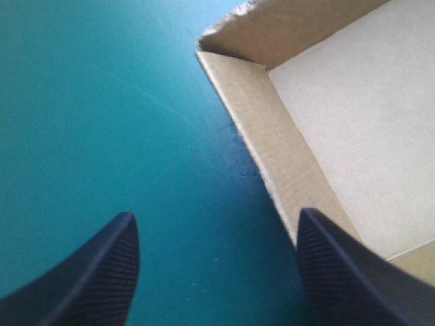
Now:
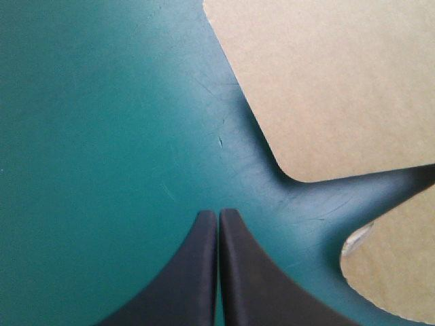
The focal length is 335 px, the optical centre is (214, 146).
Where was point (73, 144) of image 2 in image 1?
out of view
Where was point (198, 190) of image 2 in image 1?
out of view
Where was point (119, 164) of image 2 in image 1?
out of view
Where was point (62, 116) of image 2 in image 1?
out of view
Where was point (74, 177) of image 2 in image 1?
out of view
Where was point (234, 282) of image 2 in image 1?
on the gripper
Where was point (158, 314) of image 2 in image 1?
on the gripper
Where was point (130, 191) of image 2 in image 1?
out of view
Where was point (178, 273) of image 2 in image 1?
on the gripper
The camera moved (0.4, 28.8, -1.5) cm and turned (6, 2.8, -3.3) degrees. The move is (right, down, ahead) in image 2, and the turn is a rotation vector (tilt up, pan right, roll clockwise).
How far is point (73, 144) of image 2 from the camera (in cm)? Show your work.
In image 1: out of view, so can't triangulate
Estimated depth ≈ 27.5 cm
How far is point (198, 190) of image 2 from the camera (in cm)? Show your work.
In image 1: out of view, so can't triangulate
Estimated depth ≈ 25.2 cm
